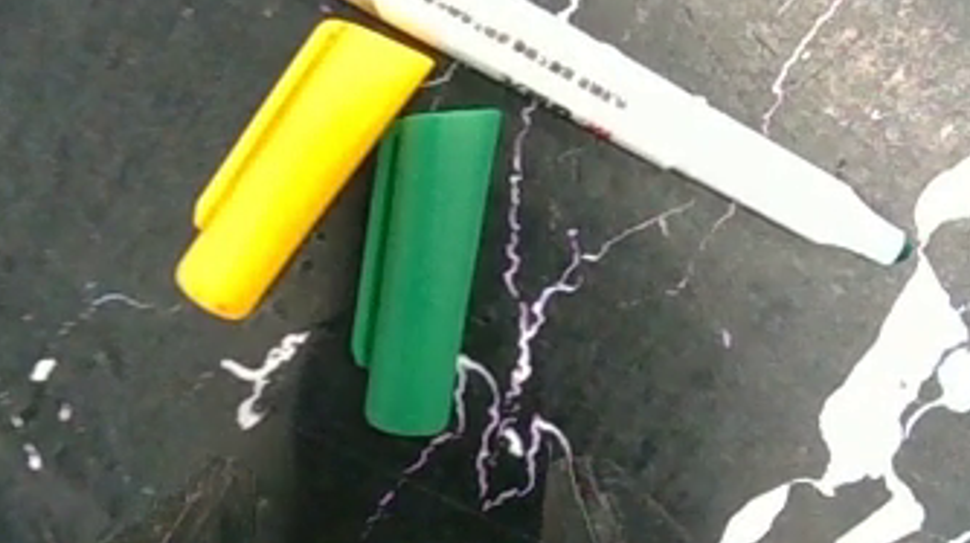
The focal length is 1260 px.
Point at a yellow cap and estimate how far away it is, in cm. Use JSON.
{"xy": [349, 79], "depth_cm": 15.3}
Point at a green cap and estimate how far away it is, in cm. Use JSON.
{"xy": [442, 143], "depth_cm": 15.1}
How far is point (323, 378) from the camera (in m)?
0.17
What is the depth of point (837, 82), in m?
0.15
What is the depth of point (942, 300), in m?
0.16
